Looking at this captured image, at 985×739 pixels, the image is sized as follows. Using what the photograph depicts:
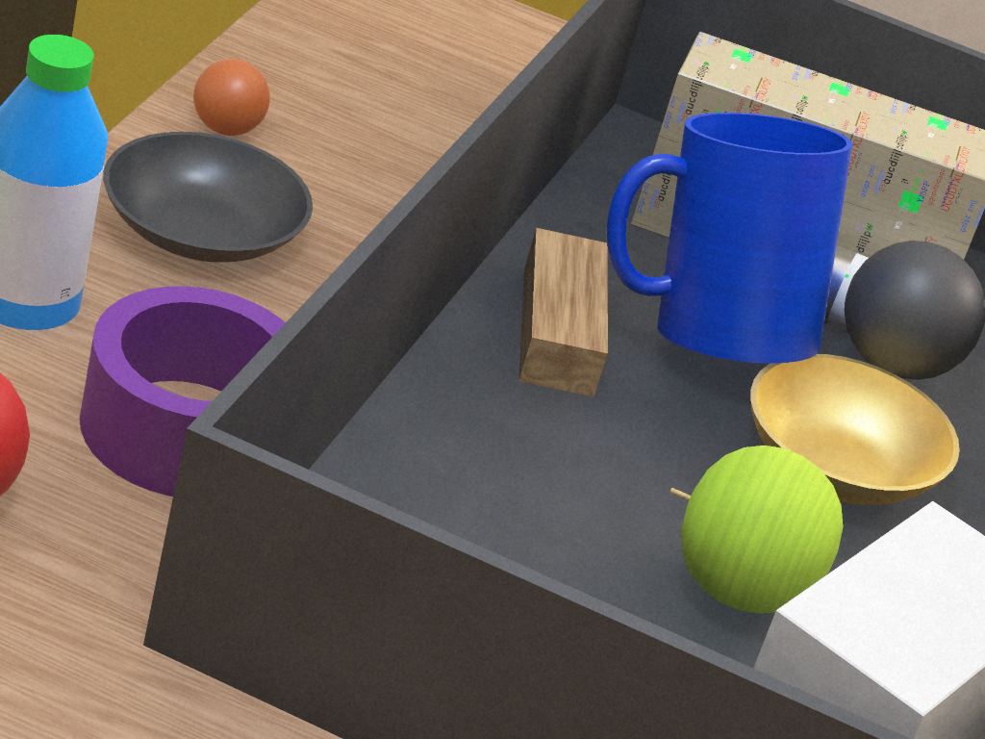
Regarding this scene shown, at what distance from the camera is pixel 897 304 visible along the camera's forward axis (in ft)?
4.259

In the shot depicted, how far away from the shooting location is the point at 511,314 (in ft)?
4.407

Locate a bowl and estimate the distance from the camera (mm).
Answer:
[855,426], 1322 mm

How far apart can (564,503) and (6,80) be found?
1.563 meters

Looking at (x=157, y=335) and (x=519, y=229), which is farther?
(x=519, y=229)

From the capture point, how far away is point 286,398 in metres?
1.109

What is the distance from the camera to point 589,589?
46.30 inches

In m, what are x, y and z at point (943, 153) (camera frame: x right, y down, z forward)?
(0.246, -0.118, 1.380)

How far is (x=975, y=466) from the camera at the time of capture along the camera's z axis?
1.329 meters

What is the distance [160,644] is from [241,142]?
1.251 ft

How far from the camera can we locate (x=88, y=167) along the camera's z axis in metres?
1.198

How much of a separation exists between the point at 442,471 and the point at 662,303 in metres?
0.174

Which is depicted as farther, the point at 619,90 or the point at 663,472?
the point at 619,90

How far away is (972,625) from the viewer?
42.21 inches

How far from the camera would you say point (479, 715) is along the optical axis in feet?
3.380

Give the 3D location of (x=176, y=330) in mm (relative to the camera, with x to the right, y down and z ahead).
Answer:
(-152, -19, 1216)

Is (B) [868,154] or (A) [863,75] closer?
(B) [868,154]

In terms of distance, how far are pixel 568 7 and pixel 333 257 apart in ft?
7.639

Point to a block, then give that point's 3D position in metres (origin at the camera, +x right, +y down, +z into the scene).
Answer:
(565,313), at (0.037, -0.029, 1.304)
